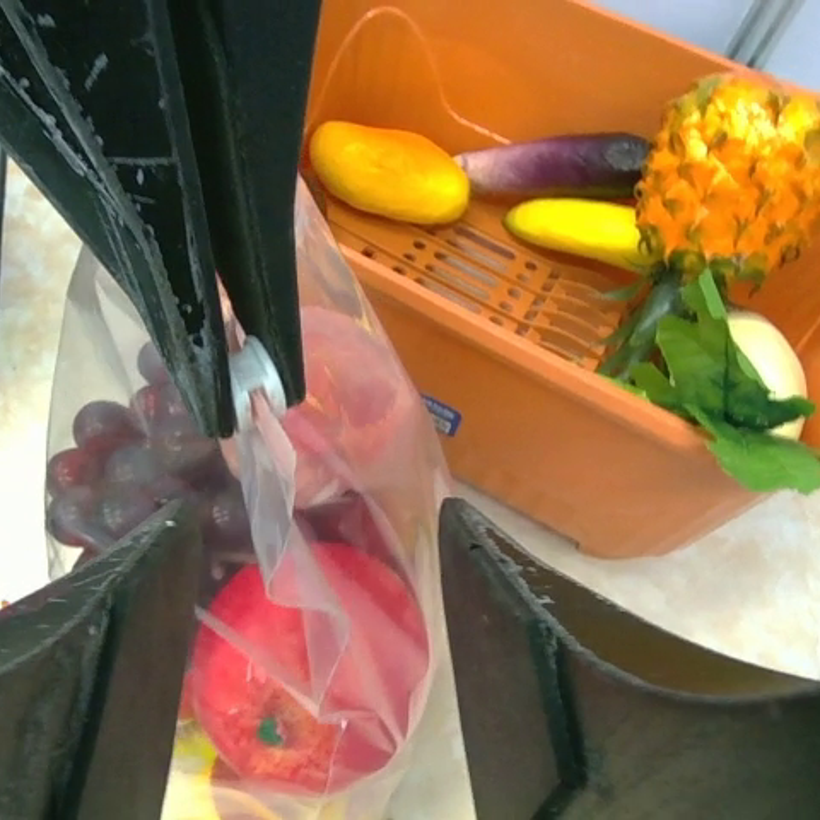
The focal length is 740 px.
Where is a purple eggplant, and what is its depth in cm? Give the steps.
Pixel: (586, 166)
Opposite edges: (552, 137), (552, 195)
Apparent size = 195 − 137 = 58 px
Physical size ≈ 3.8 cm
Distance = focal length × physical size / apparent size = 740 × 3.8 / 58 = 48.5 cm
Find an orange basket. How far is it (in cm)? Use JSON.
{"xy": [480, 76], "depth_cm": 51.9}
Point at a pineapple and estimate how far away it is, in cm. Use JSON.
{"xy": [743, 180], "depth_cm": 36.4}
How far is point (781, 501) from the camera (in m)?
0.480
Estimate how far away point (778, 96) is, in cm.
35.3
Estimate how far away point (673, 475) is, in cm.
32.4
